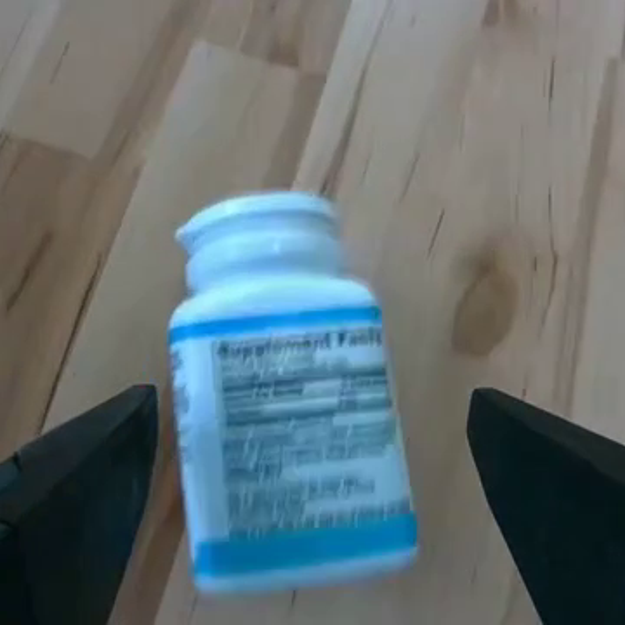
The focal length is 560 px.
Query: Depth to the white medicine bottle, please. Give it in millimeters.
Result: ~116 mm.
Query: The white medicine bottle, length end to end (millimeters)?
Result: ~83 mm.
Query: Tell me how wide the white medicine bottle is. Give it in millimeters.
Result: ~46 mm.
